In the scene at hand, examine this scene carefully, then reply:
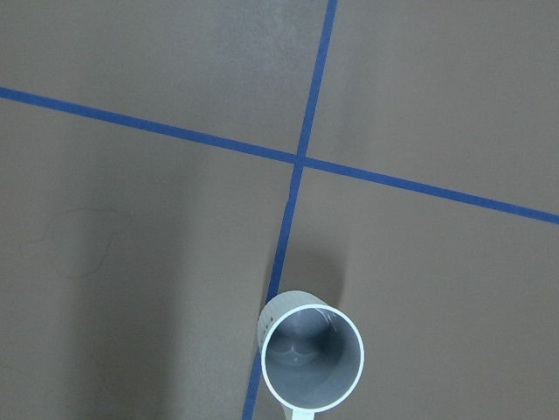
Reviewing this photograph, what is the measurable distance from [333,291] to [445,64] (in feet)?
0.900

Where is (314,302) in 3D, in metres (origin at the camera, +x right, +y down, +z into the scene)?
(0.029, 0.080, 0.346)

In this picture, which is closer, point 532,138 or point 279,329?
point 279,329

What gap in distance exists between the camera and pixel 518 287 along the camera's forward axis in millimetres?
440

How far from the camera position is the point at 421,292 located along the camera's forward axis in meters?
0.427

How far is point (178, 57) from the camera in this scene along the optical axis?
406 mm

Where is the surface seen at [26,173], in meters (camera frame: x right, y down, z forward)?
(-0.243, -0.033, 0.386)

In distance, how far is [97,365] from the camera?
387mm

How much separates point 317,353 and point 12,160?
351mm

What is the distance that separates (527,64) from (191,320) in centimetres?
45.8

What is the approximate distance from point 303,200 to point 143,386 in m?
0.240

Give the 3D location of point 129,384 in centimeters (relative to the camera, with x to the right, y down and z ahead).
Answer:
(-14.6, 17.0, 39.0)

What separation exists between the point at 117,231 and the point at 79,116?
0.118 meters

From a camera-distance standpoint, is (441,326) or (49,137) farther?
(441,326)

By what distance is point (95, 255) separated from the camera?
0.391 metres

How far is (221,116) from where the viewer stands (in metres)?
0.410

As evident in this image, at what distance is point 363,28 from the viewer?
0.430 m

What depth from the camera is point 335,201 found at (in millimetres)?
421

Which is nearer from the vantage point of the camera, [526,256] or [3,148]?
[3,148]

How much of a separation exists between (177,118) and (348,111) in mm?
177

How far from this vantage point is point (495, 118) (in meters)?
0.444
